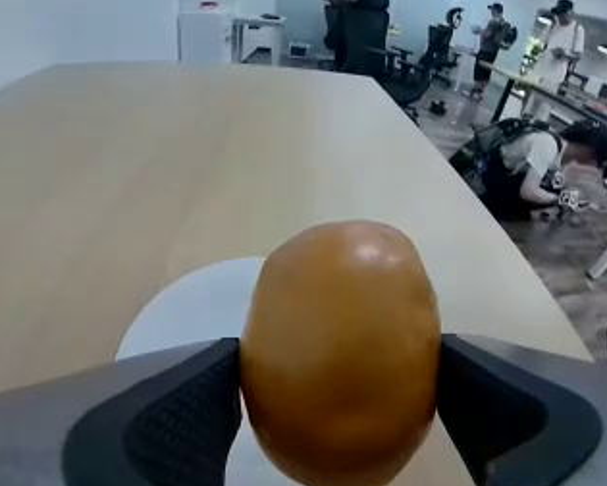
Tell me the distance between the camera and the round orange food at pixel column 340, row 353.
67 mm.
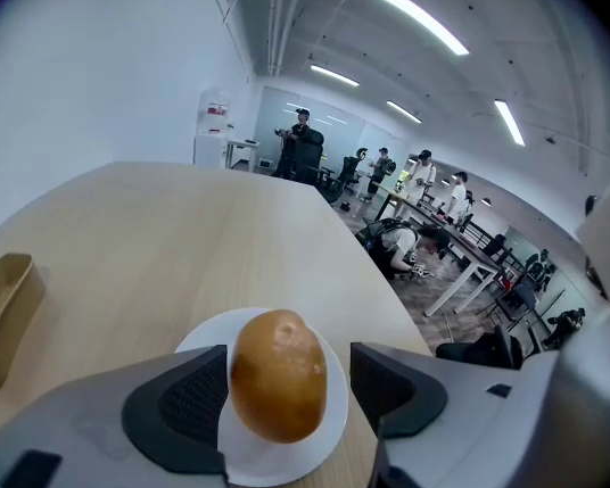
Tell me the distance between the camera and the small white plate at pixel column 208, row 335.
119 mm.
